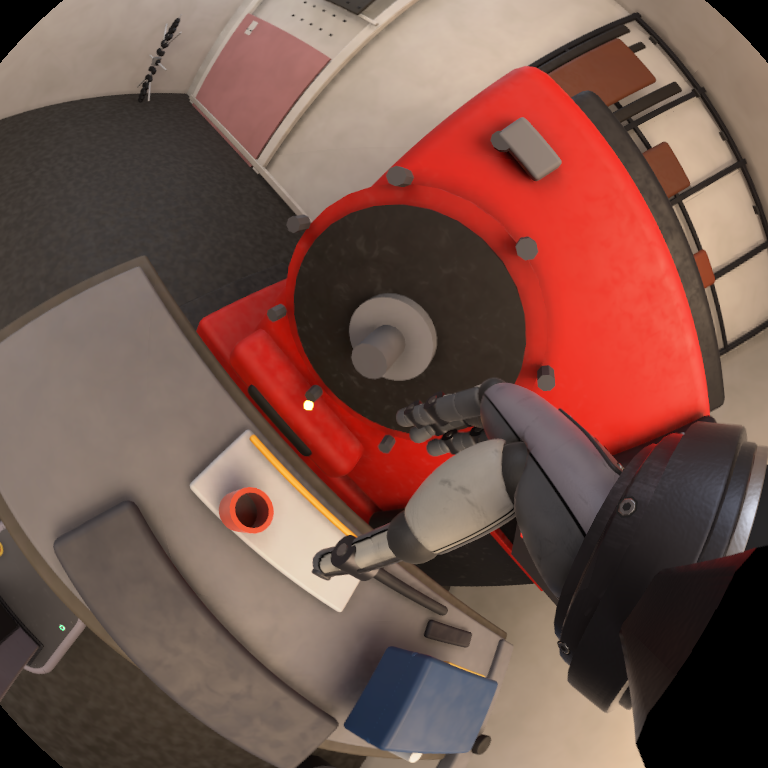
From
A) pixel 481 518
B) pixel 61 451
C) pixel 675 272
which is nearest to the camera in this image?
pixel 481 518

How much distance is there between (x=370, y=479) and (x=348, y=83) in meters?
2.488

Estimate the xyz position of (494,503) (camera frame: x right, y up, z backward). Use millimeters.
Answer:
(29, -31, -70)

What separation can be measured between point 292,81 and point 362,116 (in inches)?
28.18

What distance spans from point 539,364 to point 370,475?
69.5 cm

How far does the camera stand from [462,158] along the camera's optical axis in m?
0.412

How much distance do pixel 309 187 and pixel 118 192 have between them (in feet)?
4.667

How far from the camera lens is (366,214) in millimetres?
489

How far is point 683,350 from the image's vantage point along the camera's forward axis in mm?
386

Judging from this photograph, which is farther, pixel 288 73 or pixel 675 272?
pixel 288 73

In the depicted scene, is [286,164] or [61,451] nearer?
[61,451]

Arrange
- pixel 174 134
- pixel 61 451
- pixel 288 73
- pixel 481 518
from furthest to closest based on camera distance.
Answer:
1. pixel 174 134
2. pixel 288 73
3. pixel 61 451
4. pixel 481 518

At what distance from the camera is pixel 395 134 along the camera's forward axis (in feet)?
4.966

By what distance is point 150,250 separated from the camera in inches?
45.31

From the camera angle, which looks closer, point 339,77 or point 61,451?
point 61,451

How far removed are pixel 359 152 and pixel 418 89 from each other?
62.5 cm

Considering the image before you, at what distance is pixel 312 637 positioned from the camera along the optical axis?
1.035ft

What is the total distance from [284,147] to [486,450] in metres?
2.727

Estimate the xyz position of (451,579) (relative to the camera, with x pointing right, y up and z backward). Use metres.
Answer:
(0.288, -0.835, -1.080)

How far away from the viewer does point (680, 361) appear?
39.8 cm

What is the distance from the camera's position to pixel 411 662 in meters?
0.283

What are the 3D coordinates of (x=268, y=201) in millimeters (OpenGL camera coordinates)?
(-899, 1420, -1932)

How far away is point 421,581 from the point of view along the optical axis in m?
0.509
